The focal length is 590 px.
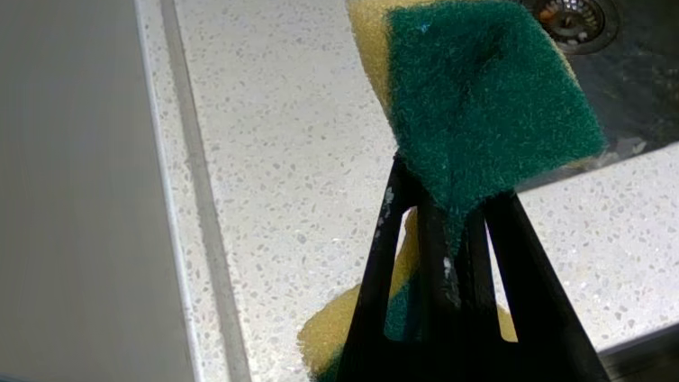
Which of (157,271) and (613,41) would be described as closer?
(157,271)

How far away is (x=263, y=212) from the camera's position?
1.187 ft

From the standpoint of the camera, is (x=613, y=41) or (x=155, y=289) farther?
(x=613, y=41)

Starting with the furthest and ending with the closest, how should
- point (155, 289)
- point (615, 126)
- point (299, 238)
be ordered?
point (615, 126)
point (299, 238)
point (155, 289)

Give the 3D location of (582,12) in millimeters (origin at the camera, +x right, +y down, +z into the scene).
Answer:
(291, -215, 672)

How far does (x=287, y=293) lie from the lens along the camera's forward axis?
1.088ft

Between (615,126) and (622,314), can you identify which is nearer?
(622,314)

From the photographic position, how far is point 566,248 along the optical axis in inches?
12.49

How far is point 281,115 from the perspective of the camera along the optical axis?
0.39 m

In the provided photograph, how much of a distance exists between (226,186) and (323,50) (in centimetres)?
12.0

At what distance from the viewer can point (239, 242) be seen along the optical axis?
0.35m

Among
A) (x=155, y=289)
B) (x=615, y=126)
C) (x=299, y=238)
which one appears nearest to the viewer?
(x=155, y=289)

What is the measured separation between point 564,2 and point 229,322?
0.58 m

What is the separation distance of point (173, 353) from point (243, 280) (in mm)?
90

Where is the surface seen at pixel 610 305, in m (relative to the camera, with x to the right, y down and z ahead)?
(0.145, 0.062, 0.301)

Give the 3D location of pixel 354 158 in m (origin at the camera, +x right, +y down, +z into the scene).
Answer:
(0.010, -0.021, 0.371)

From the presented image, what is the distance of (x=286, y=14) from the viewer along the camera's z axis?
43.2 cm

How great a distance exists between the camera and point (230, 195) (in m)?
0.37

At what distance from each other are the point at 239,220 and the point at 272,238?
0.03 m

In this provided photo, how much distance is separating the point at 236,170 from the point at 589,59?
45.4 centimetres

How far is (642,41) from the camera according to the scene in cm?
64.4

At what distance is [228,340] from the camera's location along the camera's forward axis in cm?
29.0

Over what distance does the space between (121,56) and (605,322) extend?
0.29 metres
